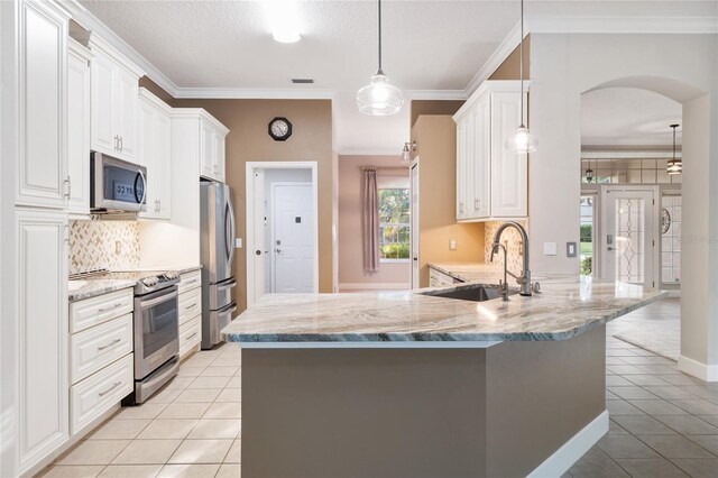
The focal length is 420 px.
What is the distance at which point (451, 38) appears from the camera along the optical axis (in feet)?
12.0

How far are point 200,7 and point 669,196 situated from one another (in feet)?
28.0

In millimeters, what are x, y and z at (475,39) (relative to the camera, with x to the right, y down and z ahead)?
(1021, -1751, 3666)

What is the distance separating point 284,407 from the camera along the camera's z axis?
1.60m

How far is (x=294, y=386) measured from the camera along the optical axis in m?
1.61

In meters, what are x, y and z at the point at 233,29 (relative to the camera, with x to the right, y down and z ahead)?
(-1.05, -1.76, 3.51)

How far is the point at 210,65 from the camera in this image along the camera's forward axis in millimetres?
4254

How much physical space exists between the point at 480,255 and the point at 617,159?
16.5 feet

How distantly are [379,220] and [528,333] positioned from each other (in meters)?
7.36

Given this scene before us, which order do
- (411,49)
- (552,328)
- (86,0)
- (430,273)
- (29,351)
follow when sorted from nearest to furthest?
(552,328) < (29,351) < (86,0) < (411,49) < (430,273)

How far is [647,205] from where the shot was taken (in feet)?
25.7

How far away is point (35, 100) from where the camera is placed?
201cm

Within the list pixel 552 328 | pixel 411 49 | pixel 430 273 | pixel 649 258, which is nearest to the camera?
pixel 552 328

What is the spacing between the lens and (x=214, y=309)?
4402 mm

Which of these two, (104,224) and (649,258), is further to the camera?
(649,258)

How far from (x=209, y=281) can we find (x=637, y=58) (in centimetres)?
436

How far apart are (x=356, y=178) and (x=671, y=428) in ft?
22.5

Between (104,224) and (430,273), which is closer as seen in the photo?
(104,224)

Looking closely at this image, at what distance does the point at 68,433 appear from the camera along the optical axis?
2.28 m

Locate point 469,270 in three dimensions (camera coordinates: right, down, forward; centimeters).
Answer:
(94, 27, 356)

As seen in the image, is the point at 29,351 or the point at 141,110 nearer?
the point at 29,351

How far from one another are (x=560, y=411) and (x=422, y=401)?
0.88 m

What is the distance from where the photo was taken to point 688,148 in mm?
3508
